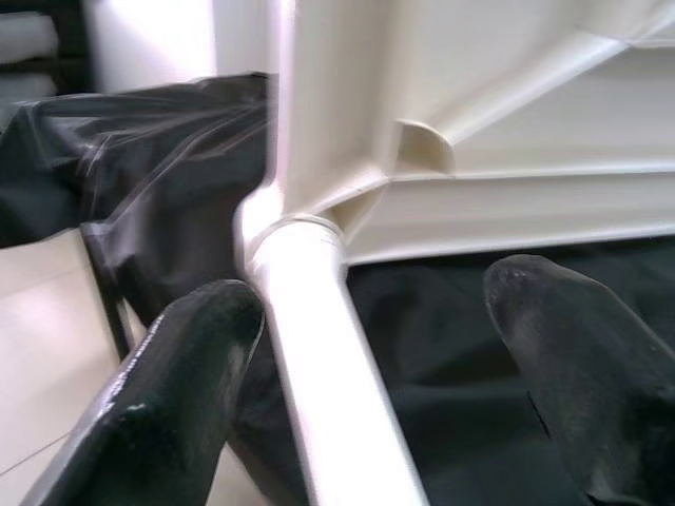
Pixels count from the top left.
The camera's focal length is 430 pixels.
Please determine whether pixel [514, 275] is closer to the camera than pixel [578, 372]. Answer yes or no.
no
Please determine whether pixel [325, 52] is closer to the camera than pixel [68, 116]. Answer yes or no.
yes
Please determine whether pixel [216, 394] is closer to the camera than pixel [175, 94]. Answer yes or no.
yes
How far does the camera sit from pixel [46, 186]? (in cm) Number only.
44.9
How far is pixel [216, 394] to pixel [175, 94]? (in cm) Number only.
58.0
